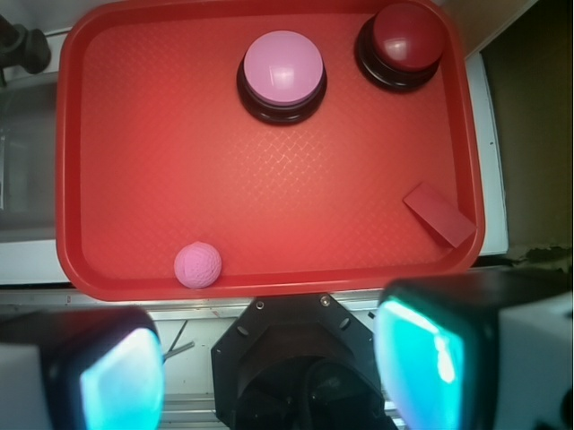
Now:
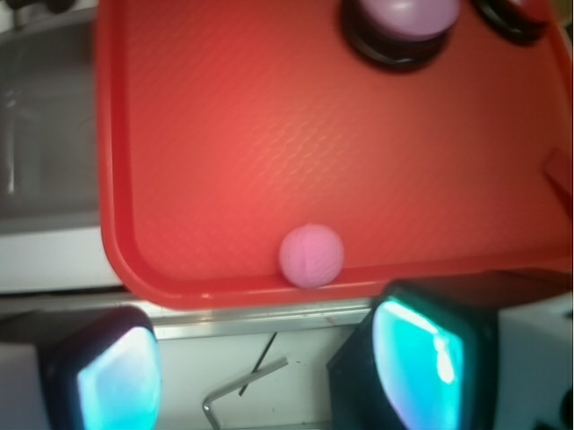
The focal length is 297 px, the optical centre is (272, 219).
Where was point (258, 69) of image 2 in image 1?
[174, 124]
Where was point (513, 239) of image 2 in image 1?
[374, 259]
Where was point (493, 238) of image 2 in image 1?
[355, 258]
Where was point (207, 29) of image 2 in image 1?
[138, 93]
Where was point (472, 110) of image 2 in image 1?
[342, 155]
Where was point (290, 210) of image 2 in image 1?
[192, 231]
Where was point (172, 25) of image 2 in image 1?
[113, 90]
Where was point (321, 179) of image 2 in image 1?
[216, 208]
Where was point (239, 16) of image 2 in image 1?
[161, 83]
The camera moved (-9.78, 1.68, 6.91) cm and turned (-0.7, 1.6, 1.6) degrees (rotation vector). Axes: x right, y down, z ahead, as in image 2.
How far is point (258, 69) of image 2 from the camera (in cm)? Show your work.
In image 1: (174, 124)
Lens distortion: small
Without the rotation = (174, 124) rotated by (0.7, -1.6, -1.6) degrees = (162, 122)
Parallax in x = 162 - 258 = -96 px
Pixels from centre = 162 - 272 = -110 px
Depth = (focal length * move right - pixels from centre * move ahead) / parallax = (297 * (-9.78) - (-110) * 6.91) / (-96) = (-2904.66 - (-760.1)) / (-96) = -2144.56 / (-96) = 22.3 cm
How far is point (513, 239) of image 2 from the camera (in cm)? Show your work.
In image 1: (374, 259)
Lens distortion: too large to triangulate
Estimated depth: about 21.9 cm
